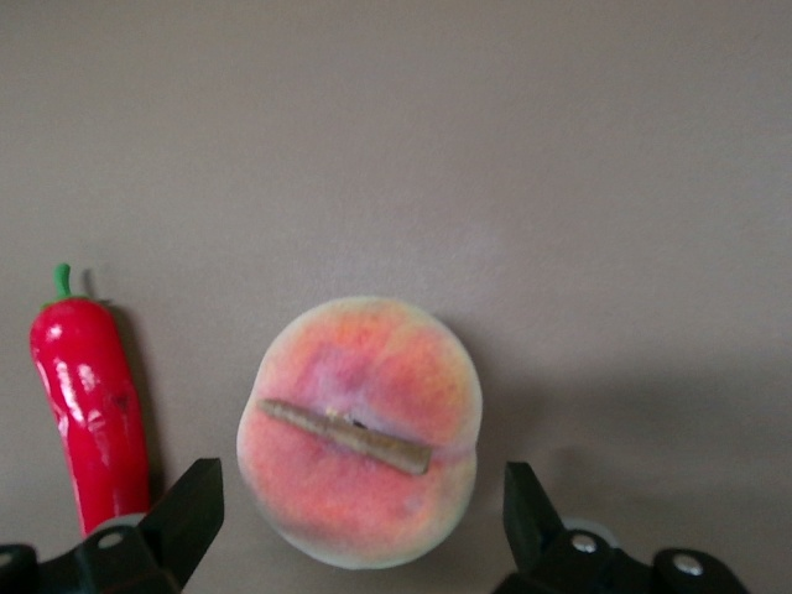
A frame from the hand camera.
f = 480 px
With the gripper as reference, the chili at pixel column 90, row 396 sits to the left.
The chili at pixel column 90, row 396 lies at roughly 7.4 inches from the camera.
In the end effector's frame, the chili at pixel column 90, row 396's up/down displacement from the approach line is 0.7 inches up.
